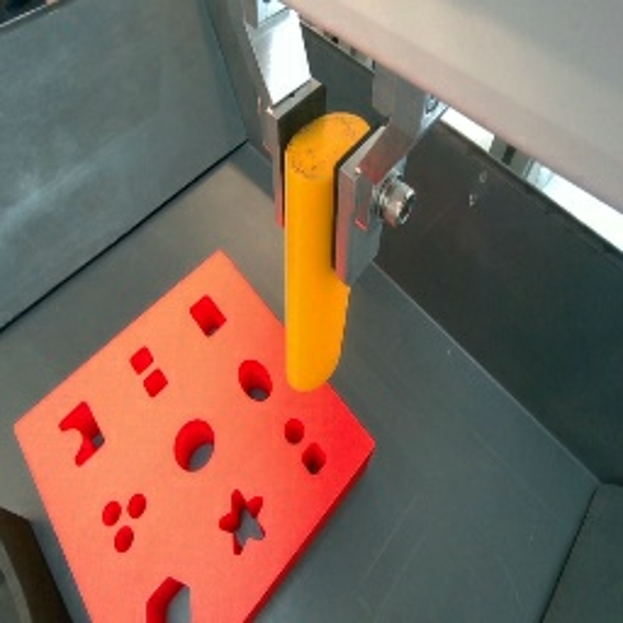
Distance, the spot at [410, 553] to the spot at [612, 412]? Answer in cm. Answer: My estimate is 20.3 cm.
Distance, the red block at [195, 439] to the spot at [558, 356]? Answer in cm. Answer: My estimate is 34.5 cm.
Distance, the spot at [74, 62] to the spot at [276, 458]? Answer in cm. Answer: My estimate is 42.9 cm.
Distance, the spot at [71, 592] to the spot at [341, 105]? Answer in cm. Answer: My estimate is 44.5 cm.
